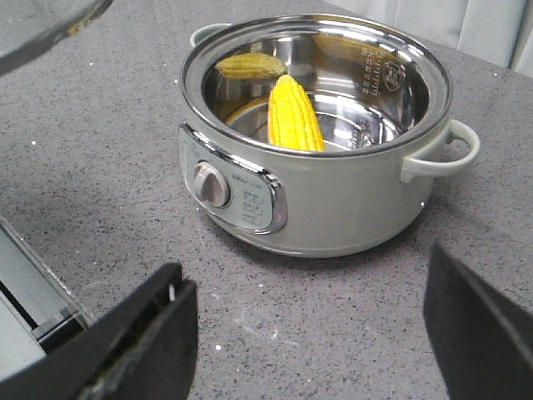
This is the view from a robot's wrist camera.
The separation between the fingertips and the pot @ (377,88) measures forty-one centimetres.
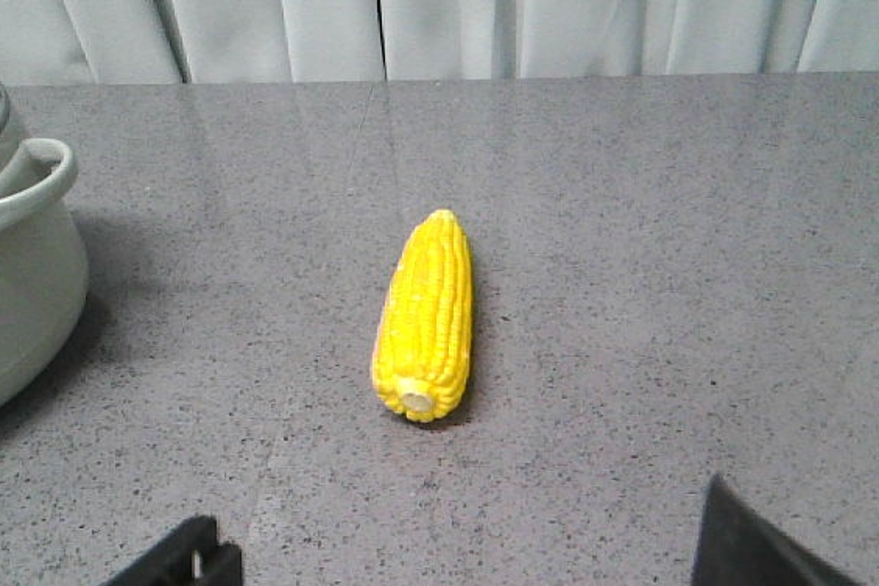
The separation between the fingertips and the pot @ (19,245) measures thirty-six centimetres.
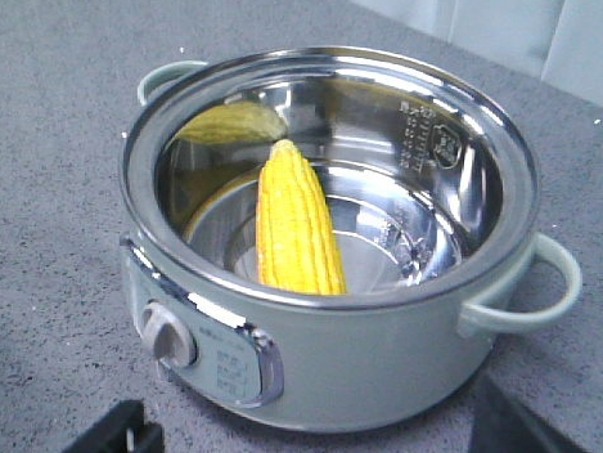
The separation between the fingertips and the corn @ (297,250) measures twenty-six centimetres.
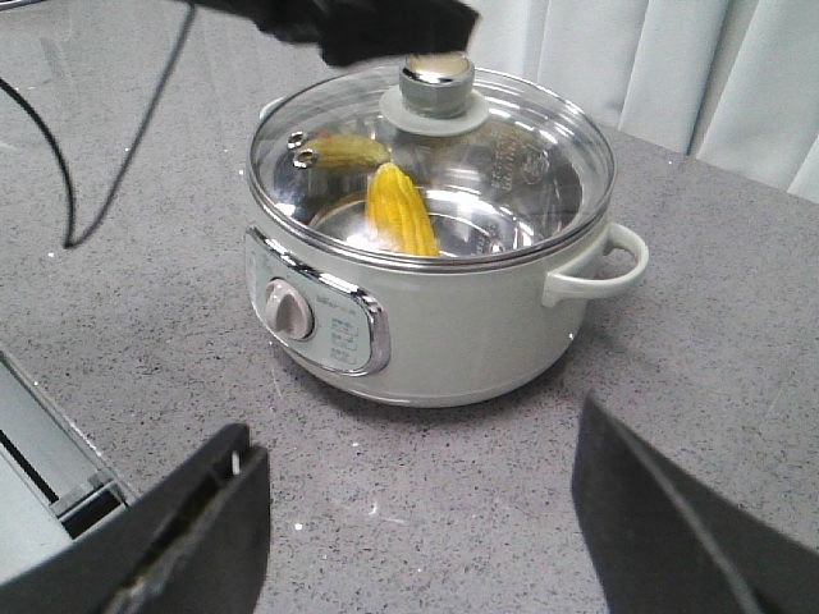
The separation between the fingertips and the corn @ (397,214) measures thirty-four centimetres.
